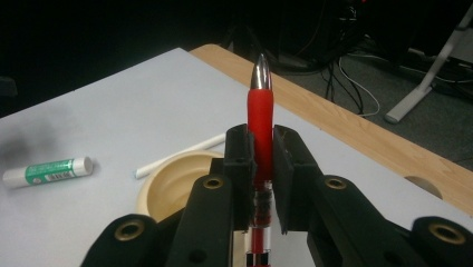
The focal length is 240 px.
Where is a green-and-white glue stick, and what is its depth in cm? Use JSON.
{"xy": [48, 169], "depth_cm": 30.9}
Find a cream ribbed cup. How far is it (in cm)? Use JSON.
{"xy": [173, 184], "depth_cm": 24.1}
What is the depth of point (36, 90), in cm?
51.7
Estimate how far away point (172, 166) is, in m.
0.23
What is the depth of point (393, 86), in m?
1.52
